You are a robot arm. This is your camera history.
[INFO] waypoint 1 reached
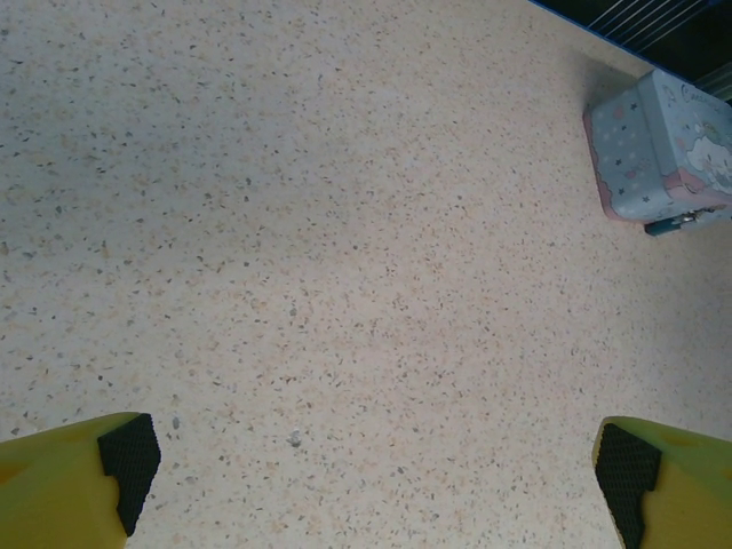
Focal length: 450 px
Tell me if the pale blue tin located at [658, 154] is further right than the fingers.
yes

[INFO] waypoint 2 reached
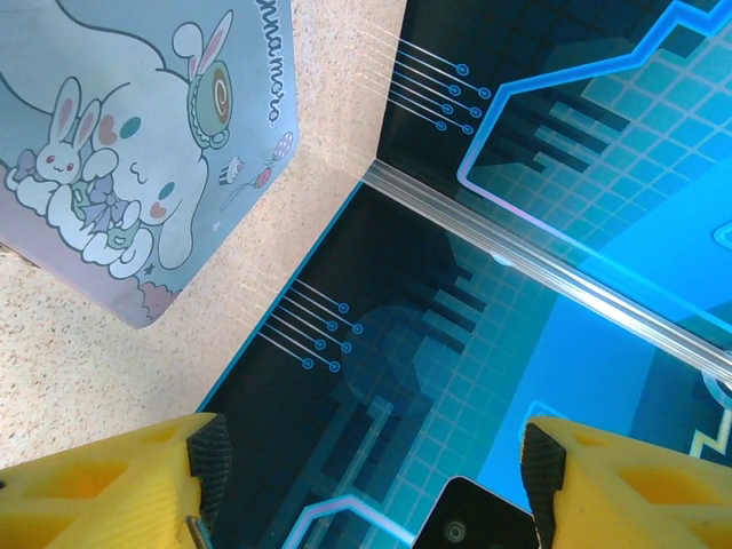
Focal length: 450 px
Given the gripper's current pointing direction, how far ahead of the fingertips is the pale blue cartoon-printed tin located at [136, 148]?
7.3 centimeters

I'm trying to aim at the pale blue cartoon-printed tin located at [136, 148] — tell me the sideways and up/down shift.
left 7.5 centimeters and up 4.5 centimeters

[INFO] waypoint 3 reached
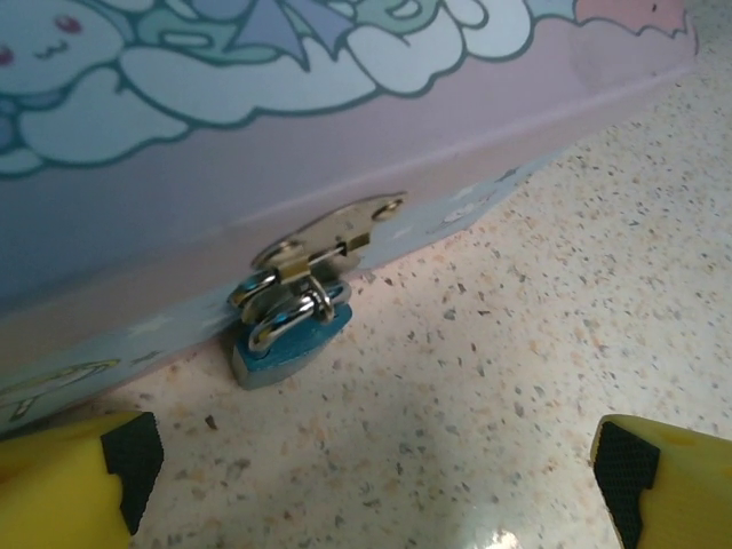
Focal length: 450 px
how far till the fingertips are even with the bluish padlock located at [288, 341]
0.7 centimeters

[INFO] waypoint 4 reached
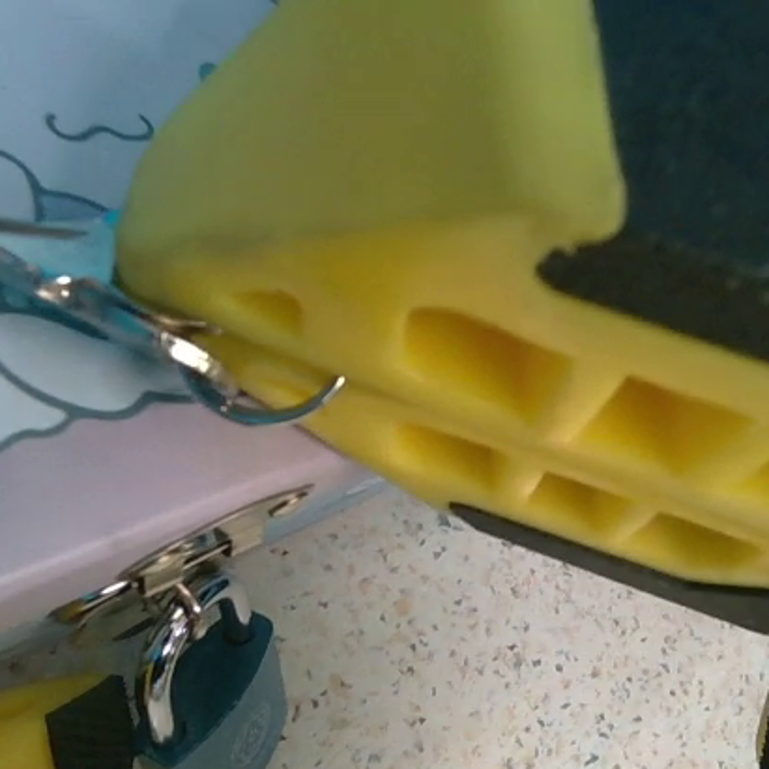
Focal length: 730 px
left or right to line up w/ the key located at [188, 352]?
left

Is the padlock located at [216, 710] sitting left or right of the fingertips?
left

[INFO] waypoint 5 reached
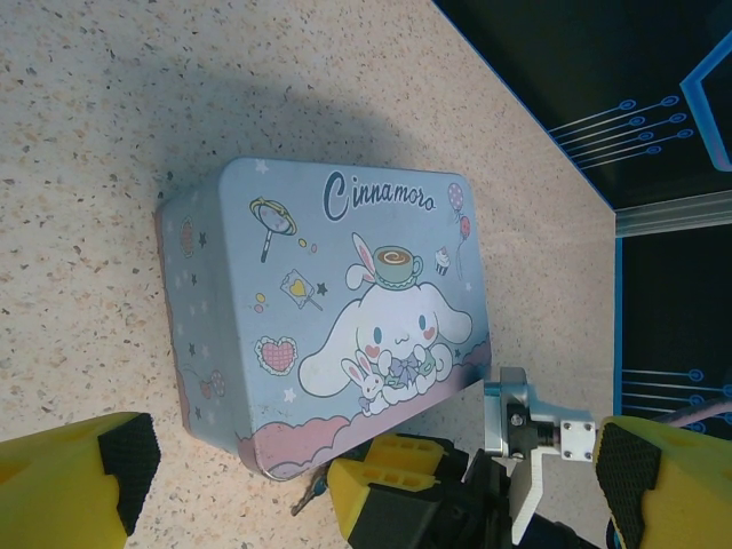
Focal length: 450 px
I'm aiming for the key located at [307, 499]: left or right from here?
left

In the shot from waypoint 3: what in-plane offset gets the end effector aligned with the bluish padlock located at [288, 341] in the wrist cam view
left 1.7 centimeters and up 1.9 centimeters

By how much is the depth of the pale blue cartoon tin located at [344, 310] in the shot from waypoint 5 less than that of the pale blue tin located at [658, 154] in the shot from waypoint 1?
20.5 centimeters

